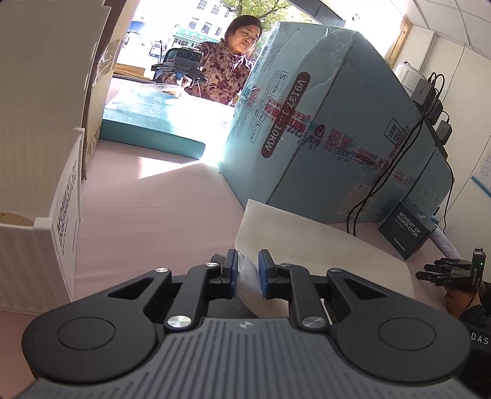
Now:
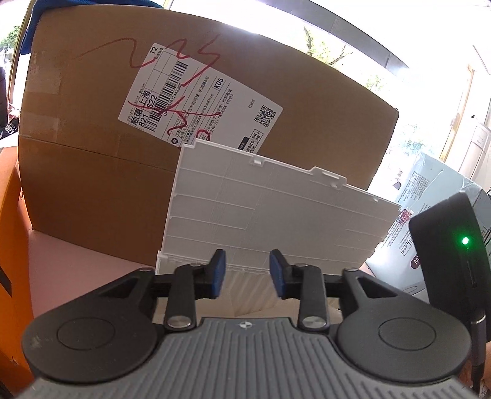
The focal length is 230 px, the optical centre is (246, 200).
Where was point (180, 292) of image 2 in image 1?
on the gripper
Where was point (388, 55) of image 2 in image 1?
[319, 6]
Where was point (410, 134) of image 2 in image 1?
hidden
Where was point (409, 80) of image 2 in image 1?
hidden
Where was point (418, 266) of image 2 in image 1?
[272, 153]
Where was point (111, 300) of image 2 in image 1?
on the gripper
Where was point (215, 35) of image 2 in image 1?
out of view
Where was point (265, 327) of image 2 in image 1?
on the gripper
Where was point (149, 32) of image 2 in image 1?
out of view
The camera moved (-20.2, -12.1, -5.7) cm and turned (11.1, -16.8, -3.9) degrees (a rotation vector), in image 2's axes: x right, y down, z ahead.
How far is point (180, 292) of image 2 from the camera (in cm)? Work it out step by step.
Same point in image 1: it moves with the camera, so can't triangulate
Estimated depth ≈ 7.6 cm
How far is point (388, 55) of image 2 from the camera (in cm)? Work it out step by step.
Same point in image 1: (319, 6)
Lens distortion: too large to triangulate
Estimated depth ≈ 280.1 cm
